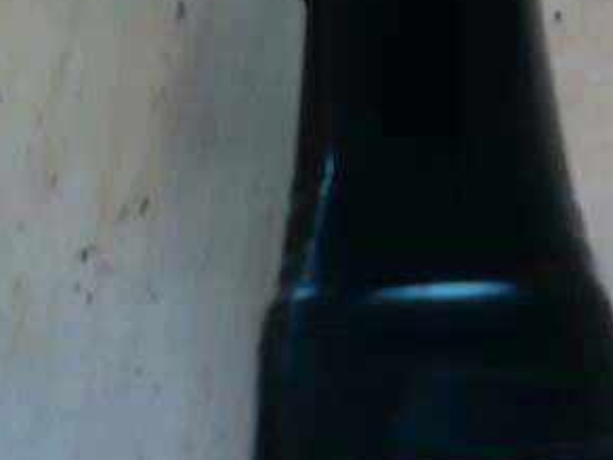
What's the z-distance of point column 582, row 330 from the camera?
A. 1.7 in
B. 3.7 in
B
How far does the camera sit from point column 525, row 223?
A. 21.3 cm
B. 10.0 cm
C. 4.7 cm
B
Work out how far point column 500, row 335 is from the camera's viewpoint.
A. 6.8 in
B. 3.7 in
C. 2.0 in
B
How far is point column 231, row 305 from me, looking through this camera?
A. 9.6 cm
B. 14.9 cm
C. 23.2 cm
C
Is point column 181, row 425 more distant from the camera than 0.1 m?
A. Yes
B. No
A
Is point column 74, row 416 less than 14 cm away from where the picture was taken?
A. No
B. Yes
A
